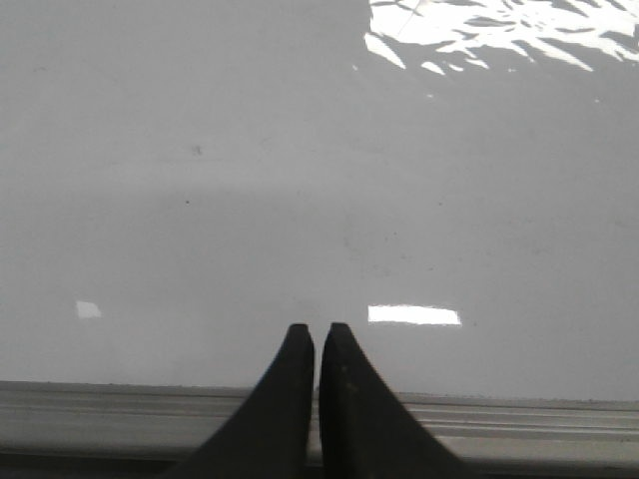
What is the depth value of the spot at pixel (74,384)?
[A] 262 millimetres
[B] 149 millimetres
-> B
For this photo, is the spot at pixel (483,47) or the spot at pixel (569,445) closer to the camera?
[A] the spot at pixel (569,445)
[B] the spot at pixel (483,47)
-> A
Of the two, the spot at pixel (448,33) and the spot at pixel (500,366), which is closest to the camera?
[A] the spot at pixel (448,33)
[B] the spot at pixel (500,366)
-> B
Tell me the distance between the spot at pixel (448,33) and the spot at pixel (569,445).
[A] 1059 millimetres
[B] 531 millimetres
[C] 266 millimetres
[D] 133 millimetres
-> D
